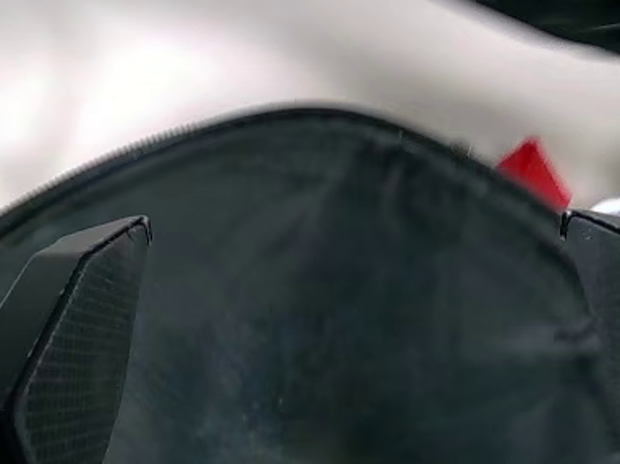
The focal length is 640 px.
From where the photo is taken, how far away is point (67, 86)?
0.702 feet

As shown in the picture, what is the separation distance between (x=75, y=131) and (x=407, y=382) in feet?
0.419

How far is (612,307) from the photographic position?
0.302 ft

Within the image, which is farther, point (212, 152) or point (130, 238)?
point (212, 152)

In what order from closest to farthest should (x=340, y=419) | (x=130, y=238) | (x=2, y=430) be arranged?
(x=2, y=430) → (x=130, y=238) → (x=340, y=419)

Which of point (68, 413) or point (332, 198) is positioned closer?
point (68, 413)

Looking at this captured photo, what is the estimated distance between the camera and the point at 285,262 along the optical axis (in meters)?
0.173

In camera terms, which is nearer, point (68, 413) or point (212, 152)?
point (68, 413)

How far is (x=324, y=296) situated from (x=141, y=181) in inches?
2.34

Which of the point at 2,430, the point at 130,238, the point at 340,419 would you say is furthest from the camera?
the point at 340,419

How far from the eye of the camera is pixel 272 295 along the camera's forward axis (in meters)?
0.169

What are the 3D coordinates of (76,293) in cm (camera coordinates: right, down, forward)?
(-2.7, 0.7, 7.3)

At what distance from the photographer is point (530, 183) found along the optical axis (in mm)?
188

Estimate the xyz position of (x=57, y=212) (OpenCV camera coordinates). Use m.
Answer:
(-0.068, -0.005, 0.169)

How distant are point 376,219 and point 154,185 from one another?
6.2cm

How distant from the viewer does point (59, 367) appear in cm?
6.8

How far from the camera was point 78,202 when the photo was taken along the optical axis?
0.171 metres

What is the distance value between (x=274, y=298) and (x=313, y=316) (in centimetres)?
1.1

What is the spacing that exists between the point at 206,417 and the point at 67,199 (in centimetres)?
7.0

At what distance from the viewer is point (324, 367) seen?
161 millimetres

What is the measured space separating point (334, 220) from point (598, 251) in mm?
90

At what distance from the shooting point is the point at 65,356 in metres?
0.069

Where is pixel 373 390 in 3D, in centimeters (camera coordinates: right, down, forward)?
(1.5, 3.8, 15.9)
